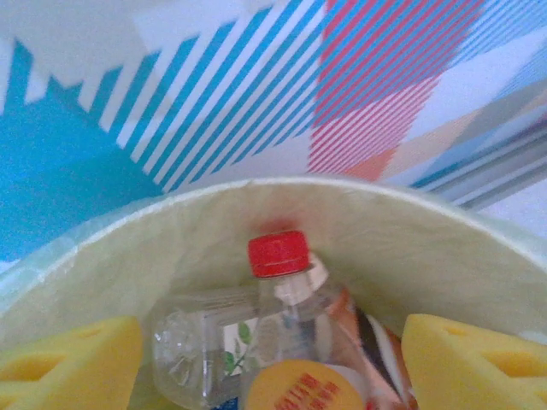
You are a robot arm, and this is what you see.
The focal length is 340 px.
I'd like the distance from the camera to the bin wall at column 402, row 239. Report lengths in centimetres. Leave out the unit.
14.9

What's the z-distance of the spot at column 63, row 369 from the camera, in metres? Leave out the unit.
0.063

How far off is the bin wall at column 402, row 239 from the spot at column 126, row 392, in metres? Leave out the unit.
0.120

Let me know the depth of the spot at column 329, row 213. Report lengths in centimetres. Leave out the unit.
14.5

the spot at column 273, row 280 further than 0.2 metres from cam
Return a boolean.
false

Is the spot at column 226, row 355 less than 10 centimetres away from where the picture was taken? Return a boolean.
false

